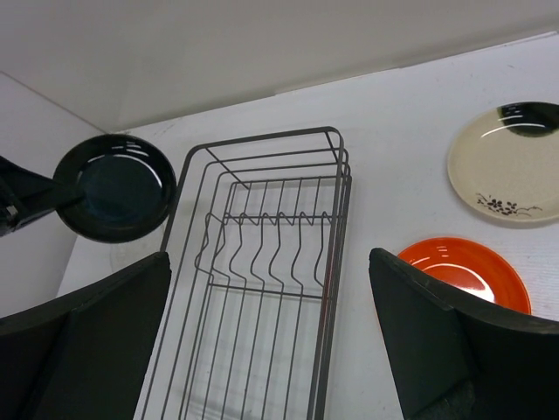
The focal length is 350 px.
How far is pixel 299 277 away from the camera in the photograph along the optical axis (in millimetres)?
483

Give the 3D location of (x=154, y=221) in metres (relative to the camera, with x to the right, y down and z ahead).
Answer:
(-0.165, 0.012, 0.448)

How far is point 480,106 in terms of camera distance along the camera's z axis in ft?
1.46

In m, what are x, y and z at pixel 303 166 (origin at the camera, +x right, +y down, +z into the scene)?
(0.033, -0.067, 0.507)

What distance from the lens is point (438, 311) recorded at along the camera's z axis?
0.272 ft

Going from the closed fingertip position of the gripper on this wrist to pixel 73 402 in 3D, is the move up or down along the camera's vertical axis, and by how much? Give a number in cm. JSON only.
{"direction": "down", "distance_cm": 2.5}

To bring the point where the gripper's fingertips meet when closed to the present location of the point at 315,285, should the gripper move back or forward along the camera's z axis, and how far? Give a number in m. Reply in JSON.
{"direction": "forward", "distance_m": 0.318}

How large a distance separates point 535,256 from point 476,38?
1.008 feet

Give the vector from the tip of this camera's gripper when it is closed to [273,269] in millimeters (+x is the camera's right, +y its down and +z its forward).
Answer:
(-6, 64, 359)

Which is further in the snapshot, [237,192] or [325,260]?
[237,192]

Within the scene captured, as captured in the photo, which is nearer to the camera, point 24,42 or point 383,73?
point 383,73

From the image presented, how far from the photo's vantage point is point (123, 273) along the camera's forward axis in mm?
113

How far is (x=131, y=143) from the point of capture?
466 mm

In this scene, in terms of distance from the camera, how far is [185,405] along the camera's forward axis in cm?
49.6

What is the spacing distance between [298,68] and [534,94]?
338 millimetres

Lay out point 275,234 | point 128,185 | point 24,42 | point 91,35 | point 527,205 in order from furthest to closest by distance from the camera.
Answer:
point 24,42 → point 91,35 → point 275,234 → point 128,185 → point 527,205

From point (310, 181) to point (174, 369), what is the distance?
35.7cm

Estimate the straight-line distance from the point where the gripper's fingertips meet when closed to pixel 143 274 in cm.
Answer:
5.2

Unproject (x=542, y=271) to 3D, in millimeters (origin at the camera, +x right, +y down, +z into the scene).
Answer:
(270, 61, 352)

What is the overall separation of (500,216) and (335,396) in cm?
27.9

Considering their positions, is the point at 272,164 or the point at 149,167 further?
the point at 272,164

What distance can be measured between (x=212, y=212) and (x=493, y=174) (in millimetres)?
427

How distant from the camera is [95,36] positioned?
1.890 feet

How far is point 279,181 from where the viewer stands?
563 millimetres

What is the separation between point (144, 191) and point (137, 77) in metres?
0.32

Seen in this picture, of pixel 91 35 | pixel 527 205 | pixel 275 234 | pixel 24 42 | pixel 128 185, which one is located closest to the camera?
pixel 527 205

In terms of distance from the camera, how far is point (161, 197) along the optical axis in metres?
0.47
